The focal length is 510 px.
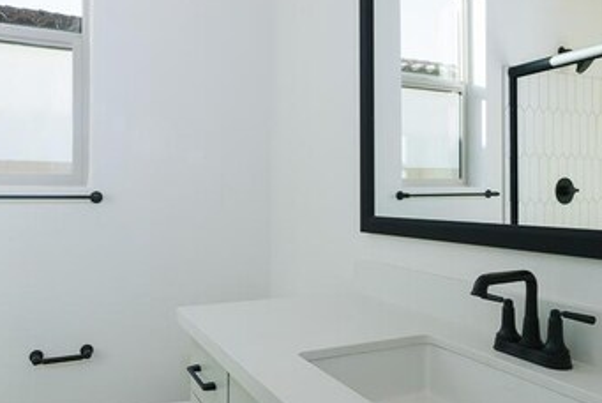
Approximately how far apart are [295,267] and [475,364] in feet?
3.34

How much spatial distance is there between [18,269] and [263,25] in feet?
4.26

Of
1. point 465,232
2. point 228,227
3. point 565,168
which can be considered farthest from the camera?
point 228,227

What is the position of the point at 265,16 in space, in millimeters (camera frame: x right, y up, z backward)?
(-146, 758, -2092)

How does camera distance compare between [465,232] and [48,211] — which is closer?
[465,232]

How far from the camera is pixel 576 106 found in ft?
3.13

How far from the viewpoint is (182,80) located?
6.36 feet

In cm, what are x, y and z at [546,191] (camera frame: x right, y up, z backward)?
(48, 2, -102)

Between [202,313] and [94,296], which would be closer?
[202,313]

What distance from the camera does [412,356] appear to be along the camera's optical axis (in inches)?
42.6

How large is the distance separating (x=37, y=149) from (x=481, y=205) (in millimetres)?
1512

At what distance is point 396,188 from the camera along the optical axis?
1.42 metres

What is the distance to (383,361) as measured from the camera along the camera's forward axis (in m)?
1.05

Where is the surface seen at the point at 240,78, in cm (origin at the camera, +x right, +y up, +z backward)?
(-24, 49, -205)

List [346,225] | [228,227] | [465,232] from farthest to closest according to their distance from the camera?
[228,227] > [346,225] > [465,232]

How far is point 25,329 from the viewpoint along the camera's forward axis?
172cm

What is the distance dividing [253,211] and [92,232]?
614 mm

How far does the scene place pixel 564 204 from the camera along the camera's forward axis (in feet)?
3.20

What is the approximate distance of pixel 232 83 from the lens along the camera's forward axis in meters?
2.03

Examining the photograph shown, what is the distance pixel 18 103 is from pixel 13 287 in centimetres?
64

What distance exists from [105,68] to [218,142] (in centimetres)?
49

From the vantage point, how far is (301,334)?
1.08 m

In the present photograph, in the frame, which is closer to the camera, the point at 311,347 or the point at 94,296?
the point at 311,347
